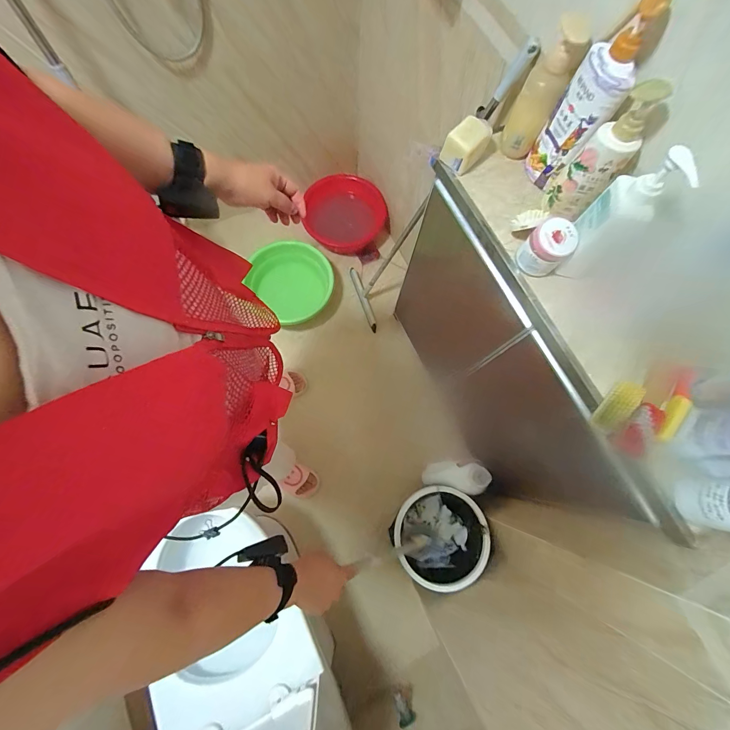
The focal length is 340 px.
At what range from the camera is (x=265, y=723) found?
699mm

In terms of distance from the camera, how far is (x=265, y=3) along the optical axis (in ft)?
3.089

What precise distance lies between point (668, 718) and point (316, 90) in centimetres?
173.8

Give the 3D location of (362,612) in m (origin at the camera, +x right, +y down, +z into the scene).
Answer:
(-0.010, 1.008, 1.371)

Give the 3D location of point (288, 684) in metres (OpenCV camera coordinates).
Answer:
(-0.177, 0.732, 0.771)

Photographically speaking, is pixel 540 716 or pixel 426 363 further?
pixel 426 363

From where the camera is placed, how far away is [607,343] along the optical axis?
0.607 m

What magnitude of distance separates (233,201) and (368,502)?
114.3 cm

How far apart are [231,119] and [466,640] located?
1.676 metres

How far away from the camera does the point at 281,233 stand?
154.4cm

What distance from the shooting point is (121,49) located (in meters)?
0.932

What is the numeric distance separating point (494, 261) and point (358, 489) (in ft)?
3.341

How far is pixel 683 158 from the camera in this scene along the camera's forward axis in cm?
41.2

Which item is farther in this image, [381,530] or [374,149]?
[374,149]

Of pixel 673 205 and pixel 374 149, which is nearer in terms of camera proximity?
pixel 673 205

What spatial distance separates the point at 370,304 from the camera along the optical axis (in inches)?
58.13

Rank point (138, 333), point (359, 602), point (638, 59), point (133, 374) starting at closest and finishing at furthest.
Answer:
point (133, 374), point (138, 333), point (638, 59), point (359, 602)

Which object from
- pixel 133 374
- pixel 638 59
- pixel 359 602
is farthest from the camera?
pixel 359 602

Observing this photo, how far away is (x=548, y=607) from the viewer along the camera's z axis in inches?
29.57

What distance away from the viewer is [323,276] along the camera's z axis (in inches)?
55.17

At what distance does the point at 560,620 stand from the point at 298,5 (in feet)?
5.567

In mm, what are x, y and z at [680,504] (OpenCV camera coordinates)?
(459, 203, 495)

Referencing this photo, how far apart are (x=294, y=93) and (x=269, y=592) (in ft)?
4.884
